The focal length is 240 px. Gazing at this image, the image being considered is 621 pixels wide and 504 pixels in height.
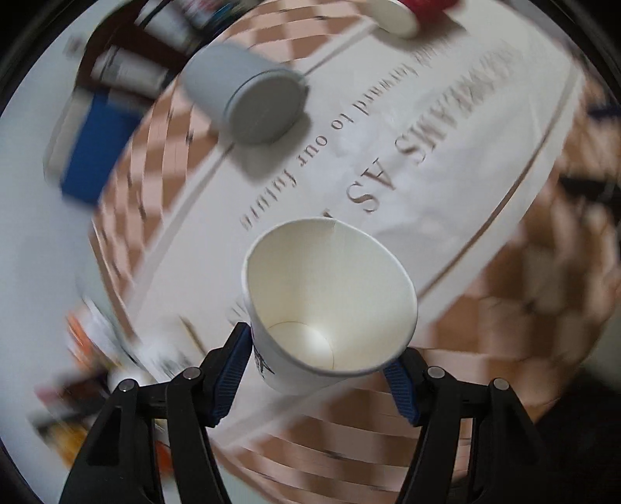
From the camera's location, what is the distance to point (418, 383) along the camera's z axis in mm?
70

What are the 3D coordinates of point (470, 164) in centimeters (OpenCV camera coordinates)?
(13.9, -8.7, 16.2)

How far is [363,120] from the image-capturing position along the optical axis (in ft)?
0.620

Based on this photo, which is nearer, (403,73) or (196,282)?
(403,73)

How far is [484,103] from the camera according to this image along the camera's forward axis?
0.493 feet

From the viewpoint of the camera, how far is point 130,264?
289 millimetres

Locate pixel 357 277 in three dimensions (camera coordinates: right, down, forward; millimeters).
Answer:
(23, 8, 123)

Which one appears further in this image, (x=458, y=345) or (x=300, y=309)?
(x=458, y=345)

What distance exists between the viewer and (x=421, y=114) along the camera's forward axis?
17.2 centimetres

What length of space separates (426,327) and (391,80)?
9.39 inches

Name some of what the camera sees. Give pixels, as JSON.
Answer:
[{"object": "white cup", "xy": [330, 306]}]

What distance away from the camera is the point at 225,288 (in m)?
0.234

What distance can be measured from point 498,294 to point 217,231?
0.908 feet

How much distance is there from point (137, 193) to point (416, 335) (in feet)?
1.336

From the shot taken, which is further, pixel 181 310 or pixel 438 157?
pixel 181 310

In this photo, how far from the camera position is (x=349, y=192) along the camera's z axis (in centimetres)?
19.5

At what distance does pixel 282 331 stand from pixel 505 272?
0.189m

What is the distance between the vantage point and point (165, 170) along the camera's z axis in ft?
0.863
